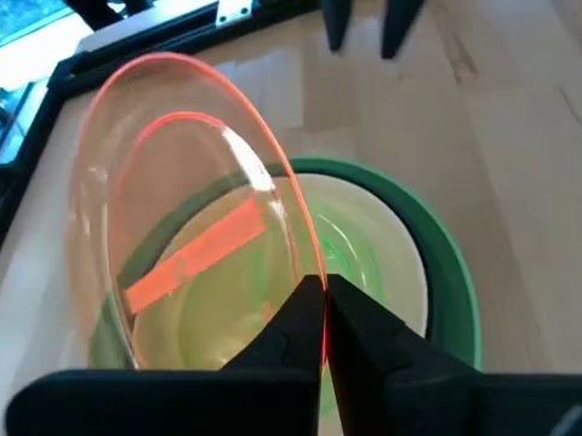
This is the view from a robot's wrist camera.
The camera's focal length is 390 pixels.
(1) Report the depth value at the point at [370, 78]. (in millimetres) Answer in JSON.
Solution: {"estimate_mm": 394}
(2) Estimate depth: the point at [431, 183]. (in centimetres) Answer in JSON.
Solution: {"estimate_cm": 30.9}
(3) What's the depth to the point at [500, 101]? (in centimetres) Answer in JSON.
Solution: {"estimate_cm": 32.7}
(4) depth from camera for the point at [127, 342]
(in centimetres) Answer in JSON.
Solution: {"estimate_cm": 15.0}
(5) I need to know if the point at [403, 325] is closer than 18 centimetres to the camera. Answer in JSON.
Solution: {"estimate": true}
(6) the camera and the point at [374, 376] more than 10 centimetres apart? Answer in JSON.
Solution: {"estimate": false}
